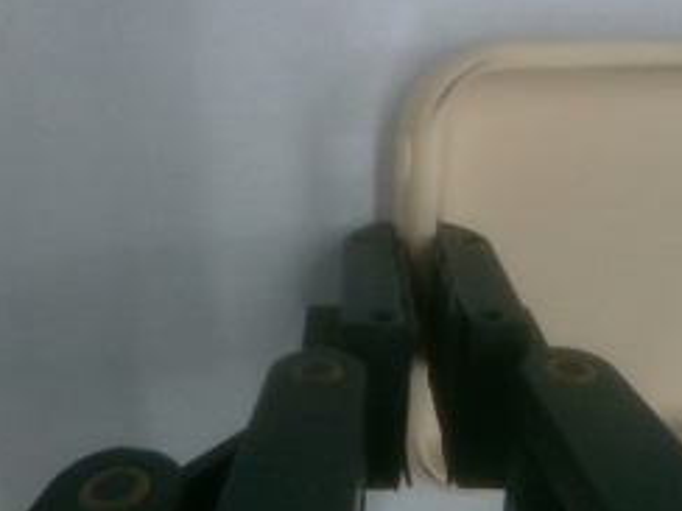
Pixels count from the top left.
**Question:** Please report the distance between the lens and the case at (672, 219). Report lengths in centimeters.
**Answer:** 9.8 cm

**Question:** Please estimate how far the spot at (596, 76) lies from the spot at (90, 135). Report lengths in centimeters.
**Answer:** 8.1 cm

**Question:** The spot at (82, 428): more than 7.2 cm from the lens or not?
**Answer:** Yes

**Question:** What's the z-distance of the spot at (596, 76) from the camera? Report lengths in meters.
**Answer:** 0.096 m

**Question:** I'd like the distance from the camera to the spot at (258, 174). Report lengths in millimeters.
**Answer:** 100 mm

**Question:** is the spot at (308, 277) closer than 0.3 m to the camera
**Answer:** Yes

